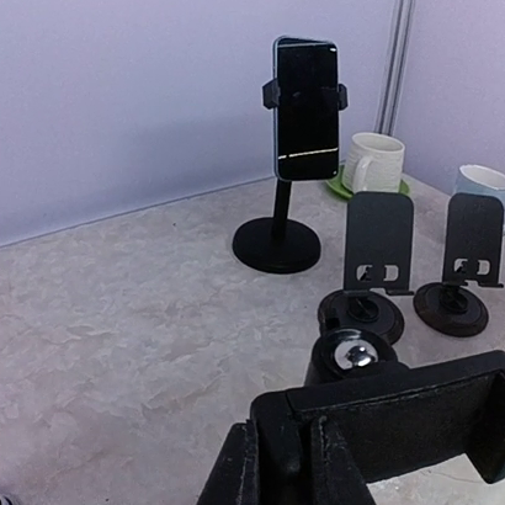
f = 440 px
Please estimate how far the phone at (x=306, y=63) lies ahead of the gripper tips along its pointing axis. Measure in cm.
about 37.7 cm
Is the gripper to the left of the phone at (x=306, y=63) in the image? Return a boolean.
true
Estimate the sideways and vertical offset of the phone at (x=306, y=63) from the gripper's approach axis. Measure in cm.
2.8 cm to the right, then 5.0 cm up
